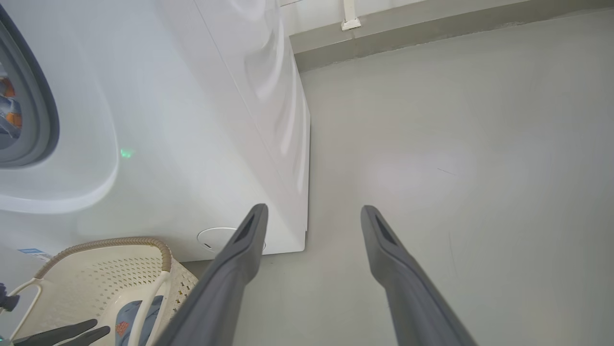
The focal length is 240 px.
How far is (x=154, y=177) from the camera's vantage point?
25.3cm

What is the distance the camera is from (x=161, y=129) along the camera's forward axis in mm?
205

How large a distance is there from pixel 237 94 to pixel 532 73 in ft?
2.398

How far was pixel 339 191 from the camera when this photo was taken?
0.473 meters

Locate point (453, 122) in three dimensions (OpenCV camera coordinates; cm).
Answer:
(32.5, -10.7, 51.7)

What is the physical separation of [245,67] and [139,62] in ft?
0.353

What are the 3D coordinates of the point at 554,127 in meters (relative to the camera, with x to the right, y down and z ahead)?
(0.476, -0.083, 0.430)

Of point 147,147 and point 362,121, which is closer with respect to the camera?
point 147,147

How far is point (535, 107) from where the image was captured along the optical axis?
0.477 meters

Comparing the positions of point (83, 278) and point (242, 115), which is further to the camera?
point (83, 278)

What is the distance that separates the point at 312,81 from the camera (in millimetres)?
841

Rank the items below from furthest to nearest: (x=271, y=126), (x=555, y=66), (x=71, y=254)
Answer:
(x=555, y=66) > (x=71, y=254) > (x=271, y=126)

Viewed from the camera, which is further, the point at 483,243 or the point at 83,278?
the point at 83,278

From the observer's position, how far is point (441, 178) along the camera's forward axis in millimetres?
428

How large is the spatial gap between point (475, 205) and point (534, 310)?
0.157m

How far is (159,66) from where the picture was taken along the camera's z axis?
0.165 metres

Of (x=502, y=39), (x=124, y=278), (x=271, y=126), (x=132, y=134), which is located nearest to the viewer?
(x=132, y=134)

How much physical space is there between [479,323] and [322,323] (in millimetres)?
196

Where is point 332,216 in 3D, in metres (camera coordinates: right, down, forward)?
(0.048, 0.085, 0.437)

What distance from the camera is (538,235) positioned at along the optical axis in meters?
0.317

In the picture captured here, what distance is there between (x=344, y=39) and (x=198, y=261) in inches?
31.50

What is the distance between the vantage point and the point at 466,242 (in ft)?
1.116

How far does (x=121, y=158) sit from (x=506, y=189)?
53.9 centimetres
